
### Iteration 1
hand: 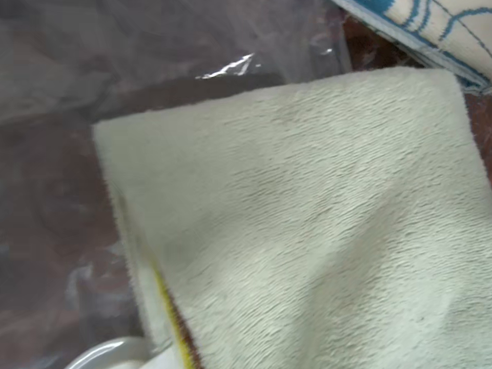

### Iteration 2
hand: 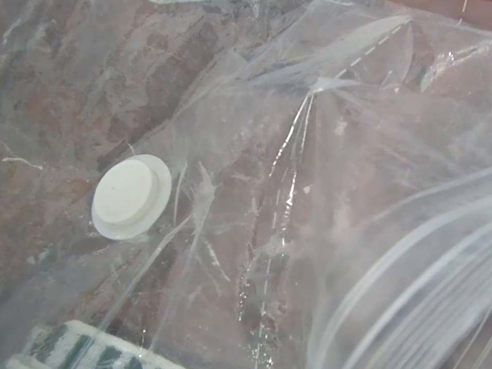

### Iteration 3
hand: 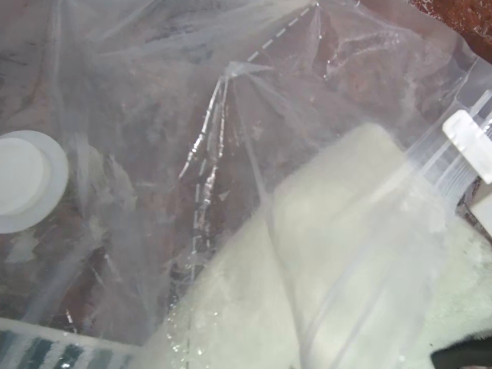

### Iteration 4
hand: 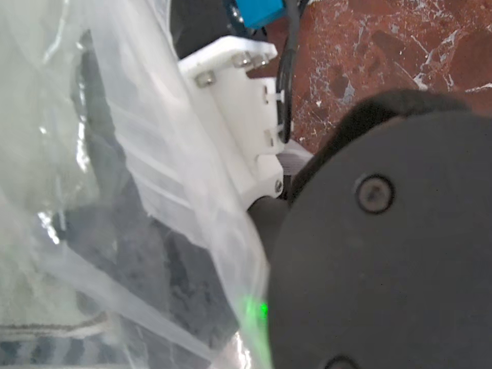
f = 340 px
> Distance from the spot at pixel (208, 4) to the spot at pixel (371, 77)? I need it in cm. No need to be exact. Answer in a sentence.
The spot at pixel (371, 77) and the spot at pixel (208, 4) are 18 centimetres apart.
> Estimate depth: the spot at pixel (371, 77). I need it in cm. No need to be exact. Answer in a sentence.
The depth at the spot at pixel (371, 77) is 26 centimetres.
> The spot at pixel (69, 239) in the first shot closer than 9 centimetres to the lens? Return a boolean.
False
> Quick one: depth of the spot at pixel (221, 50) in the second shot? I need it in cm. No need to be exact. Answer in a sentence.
The distance from the camera to the spot at pixel (221, 50) in the second shot comes out to 27 centimetres.
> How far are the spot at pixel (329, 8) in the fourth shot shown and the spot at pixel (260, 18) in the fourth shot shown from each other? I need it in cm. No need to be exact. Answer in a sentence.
The distance of the spot at pixel (329, 8) in the fourth shot shown from the spot at pixel (260, 18) in the fourth shot shown is about 16 centimetres.
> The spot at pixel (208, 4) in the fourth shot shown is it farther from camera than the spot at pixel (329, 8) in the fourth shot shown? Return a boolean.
False
